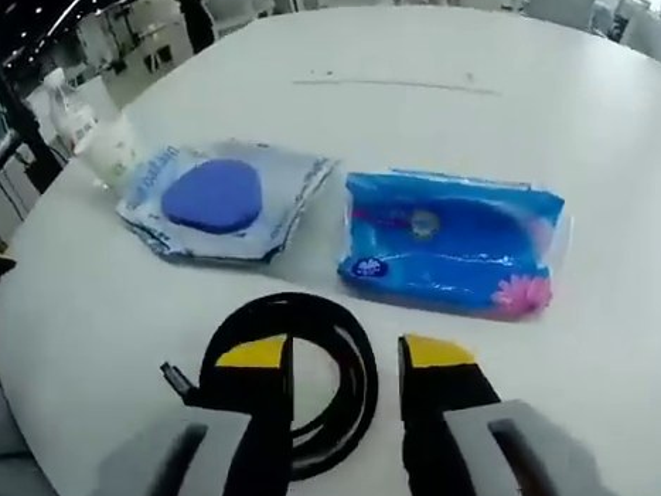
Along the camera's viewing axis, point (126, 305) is 200 millimetres out.
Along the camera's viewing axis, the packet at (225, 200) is 227 millimetres out.
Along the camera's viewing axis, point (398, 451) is 122 millimetres out.
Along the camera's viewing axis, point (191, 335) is 178 millimetres out.
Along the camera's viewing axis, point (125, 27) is 3344 millimetres out.
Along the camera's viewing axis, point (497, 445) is 51 millimetres out.
